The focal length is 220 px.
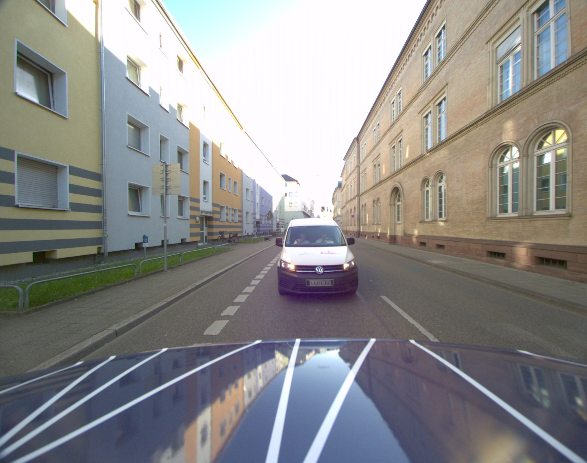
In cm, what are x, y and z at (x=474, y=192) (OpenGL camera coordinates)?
(775, 166, -923)

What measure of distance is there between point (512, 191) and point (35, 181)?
1504 cm

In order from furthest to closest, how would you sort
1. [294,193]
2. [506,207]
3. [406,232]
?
[294,193]
[406,232]
[506,207]

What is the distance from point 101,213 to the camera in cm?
781

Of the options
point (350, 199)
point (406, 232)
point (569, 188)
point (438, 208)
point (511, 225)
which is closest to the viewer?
point (569, 188)

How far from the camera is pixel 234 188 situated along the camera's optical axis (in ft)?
74.7

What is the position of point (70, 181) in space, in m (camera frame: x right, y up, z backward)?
(-6.79, 1.53, -6.93)

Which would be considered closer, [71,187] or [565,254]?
[565,254]

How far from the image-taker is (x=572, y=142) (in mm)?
5691

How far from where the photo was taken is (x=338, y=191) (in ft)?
213

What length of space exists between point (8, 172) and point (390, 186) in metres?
20.8

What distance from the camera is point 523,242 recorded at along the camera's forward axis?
7.13 meters

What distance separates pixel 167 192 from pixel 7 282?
4.17 m

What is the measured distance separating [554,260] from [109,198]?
14.5 meters

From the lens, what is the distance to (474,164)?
9.20 metres

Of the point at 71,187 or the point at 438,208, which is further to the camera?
the point at 438,208

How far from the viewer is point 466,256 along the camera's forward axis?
976 centimetres

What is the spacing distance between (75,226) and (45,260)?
46.2 inches

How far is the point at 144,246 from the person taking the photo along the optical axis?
9.31 metres

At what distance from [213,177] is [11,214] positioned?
1215cm

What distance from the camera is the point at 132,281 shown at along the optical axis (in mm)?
6390

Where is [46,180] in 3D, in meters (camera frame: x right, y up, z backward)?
(-7.09, 1.47, -6.53)

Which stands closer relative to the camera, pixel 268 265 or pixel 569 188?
pixel 569 188
